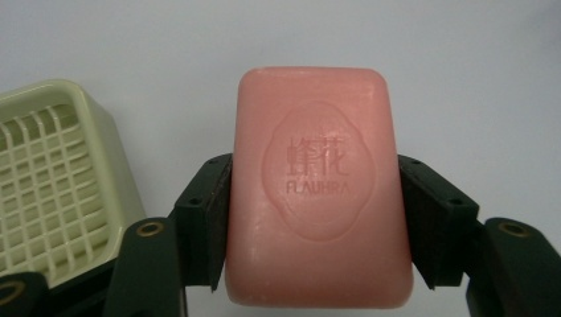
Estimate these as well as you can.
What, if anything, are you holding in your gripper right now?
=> I'm holding a pink bar of soap between my fingers.
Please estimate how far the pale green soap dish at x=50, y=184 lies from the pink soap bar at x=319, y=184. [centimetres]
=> around 15.7 cm
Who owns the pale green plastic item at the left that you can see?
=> Can't tell from the photo.
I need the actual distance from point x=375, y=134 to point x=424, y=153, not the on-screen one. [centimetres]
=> around 12.9 cm
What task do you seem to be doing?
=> Picking up or moving a bar of soap.
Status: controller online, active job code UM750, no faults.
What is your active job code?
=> My active job code is UM750.
